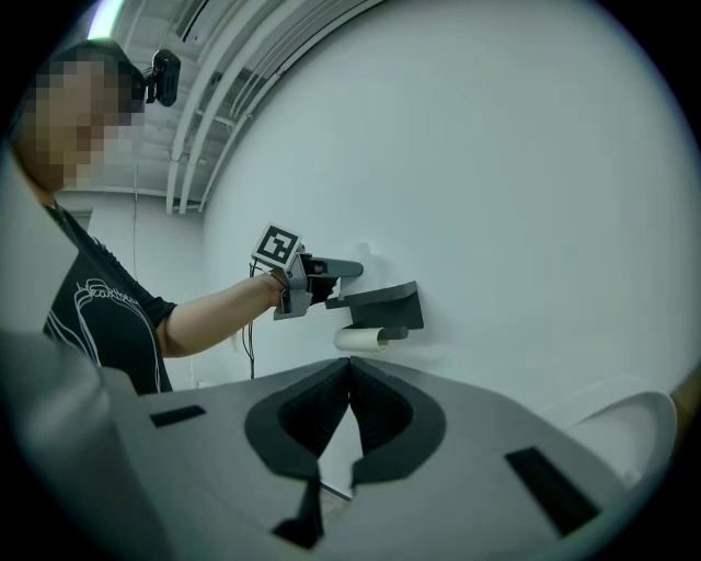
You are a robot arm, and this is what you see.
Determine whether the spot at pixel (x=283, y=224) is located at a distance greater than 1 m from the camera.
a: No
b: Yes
a
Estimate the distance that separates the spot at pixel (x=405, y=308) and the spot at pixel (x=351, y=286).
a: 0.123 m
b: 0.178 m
a
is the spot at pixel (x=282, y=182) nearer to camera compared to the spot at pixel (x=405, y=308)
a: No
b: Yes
a
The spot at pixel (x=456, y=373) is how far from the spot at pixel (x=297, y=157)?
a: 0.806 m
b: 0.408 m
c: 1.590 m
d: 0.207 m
a
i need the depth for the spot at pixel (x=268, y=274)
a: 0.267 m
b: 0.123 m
a
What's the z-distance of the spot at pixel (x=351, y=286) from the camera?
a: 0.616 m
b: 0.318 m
b
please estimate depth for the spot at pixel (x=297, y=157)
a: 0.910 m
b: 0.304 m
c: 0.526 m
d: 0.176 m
c
